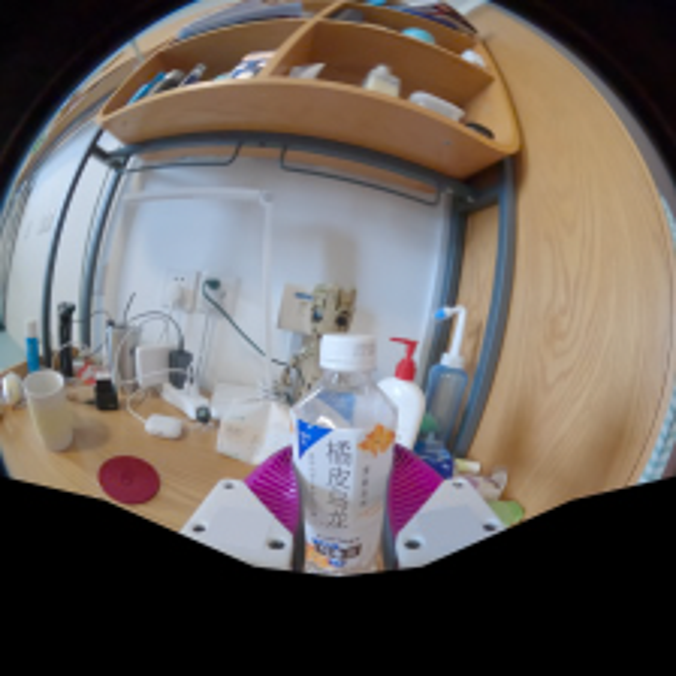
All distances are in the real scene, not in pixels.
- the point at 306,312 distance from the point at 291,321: 3.2 cm
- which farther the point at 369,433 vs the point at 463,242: the point at 463,242
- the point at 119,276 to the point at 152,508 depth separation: 28.0 cm
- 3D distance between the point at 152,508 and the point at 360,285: 51.7 cm
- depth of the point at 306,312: 47.3 cm
